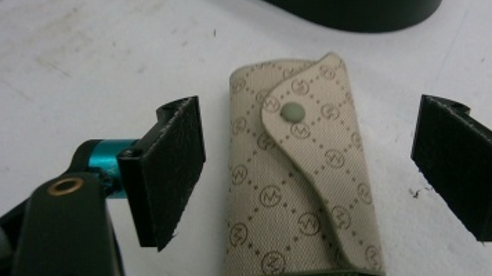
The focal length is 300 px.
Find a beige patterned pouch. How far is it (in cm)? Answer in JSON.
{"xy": [303, 242], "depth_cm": 10.5}
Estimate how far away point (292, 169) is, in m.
0.119
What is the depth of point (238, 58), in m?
0.189
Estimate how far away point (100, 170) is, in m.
0.078
